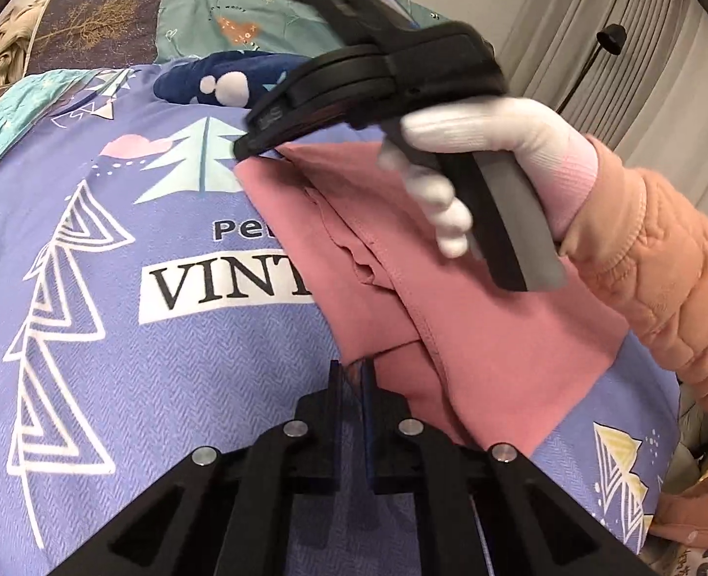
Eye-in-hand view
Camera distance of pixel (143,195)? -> 16.2 centimeters
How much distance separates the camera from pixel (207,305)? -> 12.5 centimeters
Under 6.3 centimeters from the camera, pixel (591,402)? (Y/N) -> N
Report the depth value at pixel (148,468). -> 7.4 centimeters
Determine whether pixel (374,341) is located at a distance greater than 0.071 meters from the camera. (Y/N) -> Y
